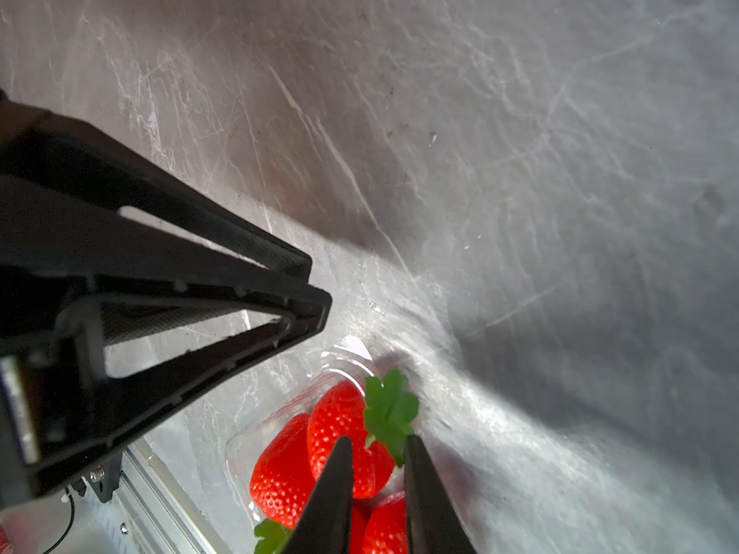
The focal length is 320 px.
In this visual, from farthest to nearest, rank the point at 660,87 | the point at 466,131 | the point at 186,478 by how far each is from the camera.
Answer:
the point at 186,478, the point at 466,131, the point at 660,87

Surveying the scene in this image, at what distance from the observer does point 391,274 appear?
0.138 m

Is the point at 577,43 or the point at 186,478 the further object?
the point at 186,478

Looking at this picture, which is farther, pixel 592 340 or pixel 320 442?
pixel 320 442

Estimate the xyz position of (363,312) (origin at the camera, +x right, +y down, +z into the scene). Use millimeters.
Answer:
(-2, 15, 147)

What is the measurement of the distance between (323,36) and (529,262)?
12.8cm

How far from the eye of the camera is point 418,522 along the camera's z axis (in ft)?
0.214

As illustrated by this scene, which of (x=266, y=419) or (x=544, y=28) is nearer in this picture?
(x=544, y=28)

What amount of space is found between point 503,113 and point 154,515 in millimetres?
375

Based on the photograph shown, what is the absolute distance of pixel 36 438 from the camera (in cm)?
6.7

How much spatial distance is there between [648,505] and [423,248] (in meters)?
0.107

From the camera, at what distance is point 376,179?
0.449ft

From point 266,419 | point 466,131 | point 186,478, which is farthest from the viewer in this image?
point 186,478

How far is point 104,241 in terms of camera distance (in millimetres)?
62

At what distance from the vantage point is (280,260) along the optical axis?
0.124m

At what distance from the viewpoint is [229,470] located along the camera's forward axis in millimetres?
213

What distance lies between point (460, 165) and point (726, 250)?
7.9 centimetres

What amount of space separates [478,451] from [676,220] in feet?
0.325

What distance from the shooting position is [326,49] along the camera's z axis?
0.143m

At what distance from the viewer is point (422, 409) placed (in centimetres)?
13.7

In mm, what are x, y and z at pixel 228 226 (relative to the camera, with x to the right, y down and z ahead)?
(-48, -16, 111)

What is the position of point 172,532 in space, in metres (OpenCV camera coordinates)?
(-0.159, 0.194, 0.265)

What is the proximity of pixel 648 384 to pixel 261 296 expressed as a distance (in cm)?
12.0
